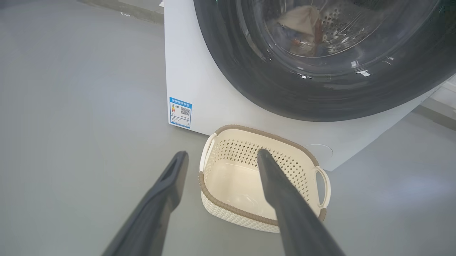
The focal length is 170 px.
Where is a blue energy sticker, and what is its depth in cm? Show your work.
Position in the image: (179, 107)
Edge pixels: (170, 112), (191, 113)
Span in the image = sqrt((191 - 170)^2 + (113 - 112)^2) = 21 px
True span ≈ 6.5 cm
Depth = focal length * true span / span in the image = 170 * 6.5 / 21 = 52.6 cm
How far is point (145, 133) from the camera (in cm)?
53.4
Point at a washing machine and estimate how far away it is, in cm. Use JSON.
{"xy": [309, 70], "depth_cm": 36.5}
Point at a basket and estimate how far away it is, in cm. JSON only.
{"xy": [233, 199], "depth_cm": 46.3}
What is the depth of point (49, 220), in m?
0.342
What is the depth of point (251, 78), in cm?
35.2
